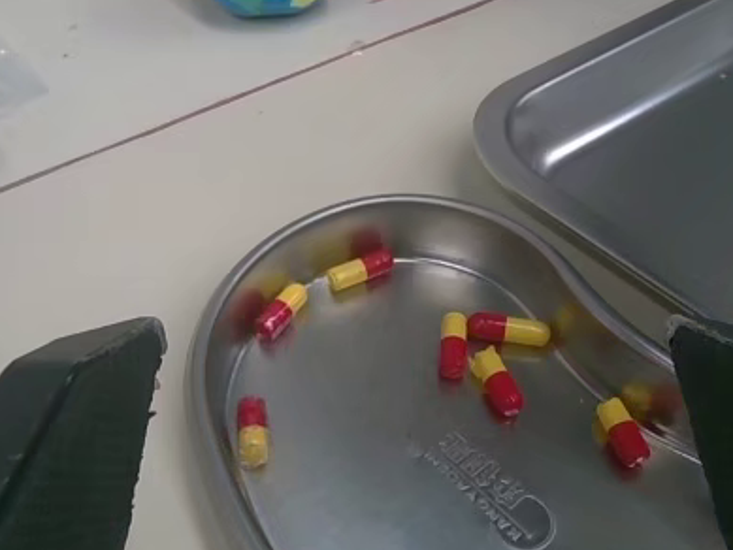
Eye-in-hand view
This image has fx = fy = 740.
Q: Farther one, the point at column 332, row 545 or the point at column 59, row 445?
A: the point at column 332, row 545
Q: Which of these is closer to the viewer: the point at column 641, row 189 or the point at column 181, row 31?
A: the point at column 641, row 189
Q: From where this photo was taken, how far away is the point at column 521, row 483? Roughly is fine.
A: around 18 centimetres
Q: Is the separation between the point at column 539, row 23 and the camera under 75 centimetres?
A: yes
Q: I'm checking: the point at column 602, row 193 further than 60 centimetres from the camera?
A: no
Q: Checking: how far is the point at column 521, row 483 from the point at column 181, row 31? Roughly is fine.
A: around 27 centimetres
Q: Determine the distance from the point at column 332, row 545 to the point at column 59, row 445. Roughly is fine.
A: around 12 centimetres
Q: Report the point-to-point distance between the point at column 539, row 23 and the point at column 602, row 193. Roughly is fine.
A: around 12 centimetres
